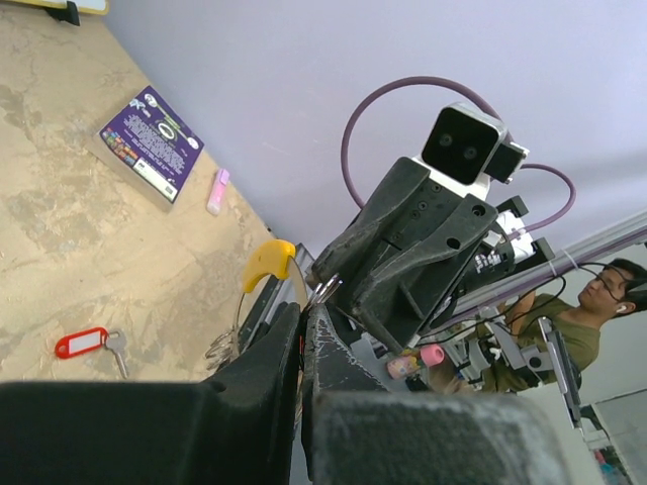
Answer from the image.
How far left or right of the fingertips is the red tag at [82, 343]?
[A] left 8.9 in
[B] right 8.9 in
[A] left 8.9 in

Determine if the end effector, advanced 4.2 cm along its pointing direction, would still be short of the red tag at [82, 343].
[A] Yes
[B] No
[A] Yes

